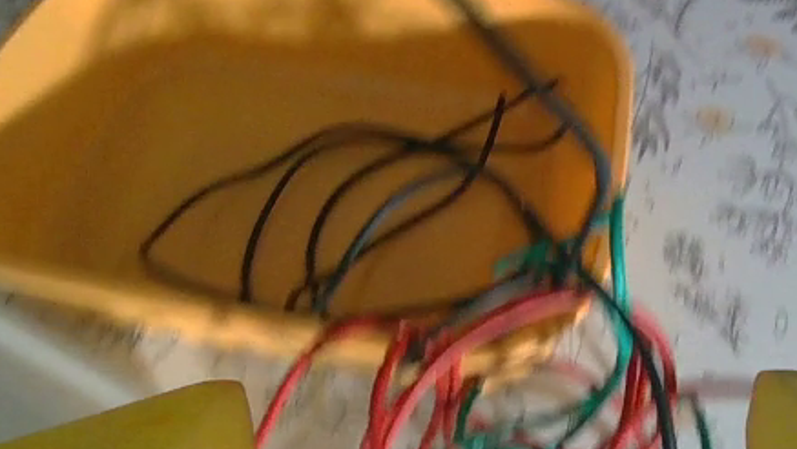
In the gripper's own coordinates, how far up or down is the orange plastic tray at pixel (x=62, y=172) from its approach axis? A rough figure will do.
7 cm down
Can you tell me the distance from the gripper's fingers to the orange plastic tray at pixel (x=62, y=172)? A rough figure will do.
27 cm
